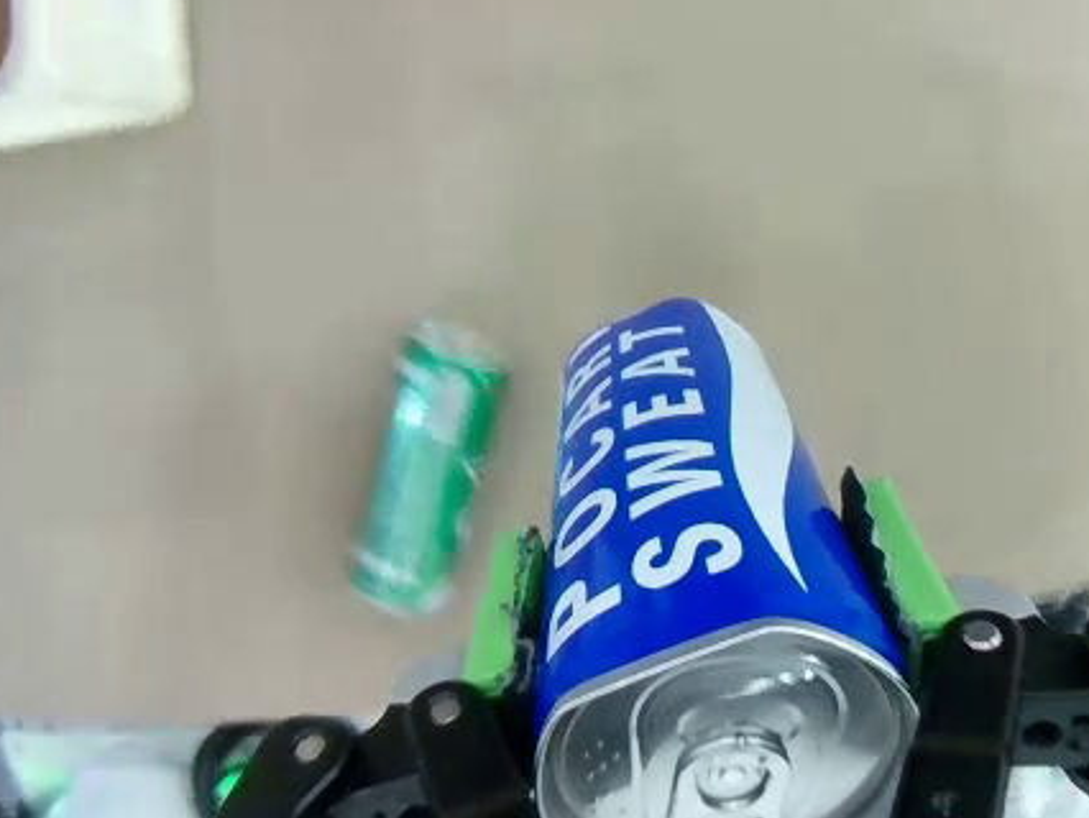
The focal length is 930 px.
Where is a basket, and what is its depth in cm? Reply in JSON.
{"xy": [88, 3], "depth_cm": 29.3}
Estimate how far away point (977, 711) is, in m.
0.090
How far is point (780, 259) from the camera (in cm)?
48.4
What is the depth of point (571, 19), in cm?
44.4
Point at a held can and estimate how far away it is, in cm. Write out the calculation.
Position in the image: (428, 469)
Edge pixels: (395, 611), (463, 330)
Size in pixels = √((463 - 395)² + (611 - 330)²) = 289 px
True size ≈ 14.2 cm
Depth = focal length × true size / size in pixels = 930 × 14.2 / 289 = 45.7 cm
